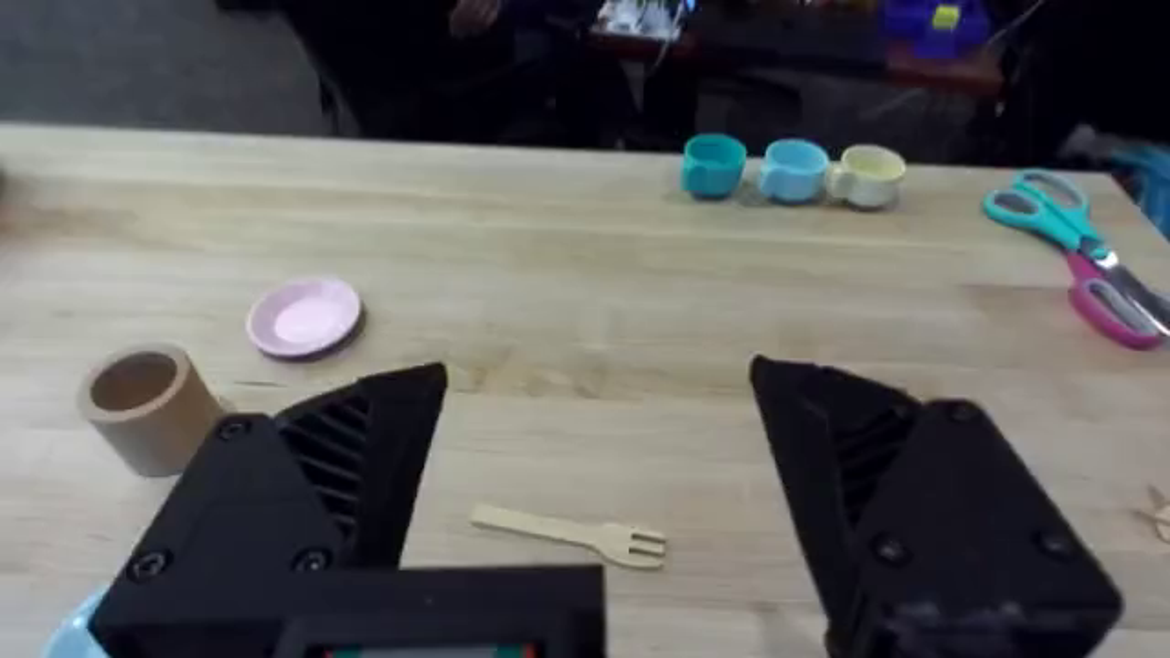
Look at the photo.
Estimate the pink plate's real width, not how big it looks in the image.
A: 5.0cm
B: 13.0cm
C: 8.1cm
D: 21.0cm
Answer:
C
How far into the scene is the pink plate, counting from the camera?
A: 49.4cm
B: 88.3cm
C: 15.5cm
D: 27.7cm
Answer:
A
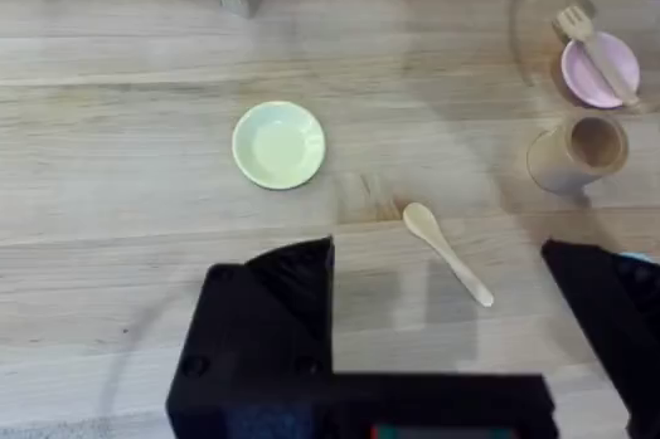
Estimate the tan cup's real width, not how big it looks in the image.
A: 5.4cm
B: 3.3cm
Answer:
A
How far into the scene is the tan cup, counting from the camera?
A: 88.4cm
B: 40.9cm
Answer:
B
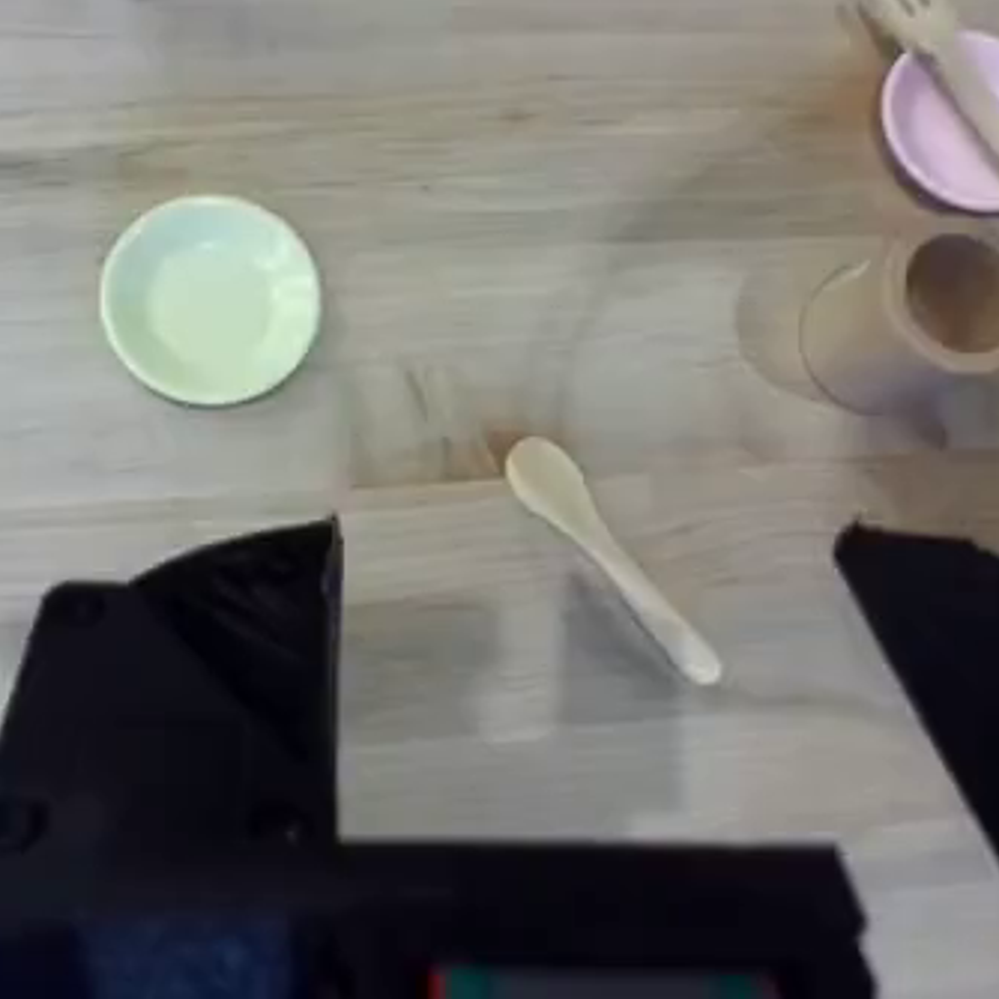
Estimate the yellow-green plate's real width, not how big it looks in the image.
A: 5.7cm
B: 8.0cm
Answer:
B
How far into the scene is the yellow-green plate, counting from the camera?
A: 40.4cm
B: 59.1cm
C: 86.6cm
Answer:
A
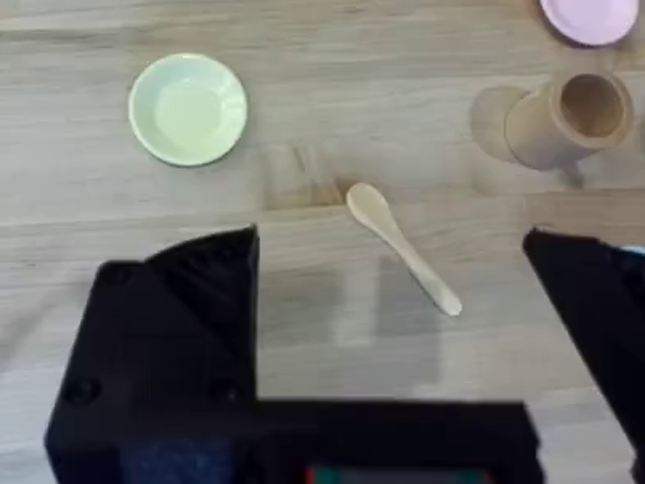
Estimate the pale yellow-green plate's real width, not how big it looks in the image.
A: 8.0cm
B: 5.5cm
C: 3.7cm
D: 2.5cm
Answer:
A
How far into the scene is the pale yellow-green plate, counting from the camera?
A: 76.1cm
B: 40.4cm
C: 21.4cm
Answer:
B
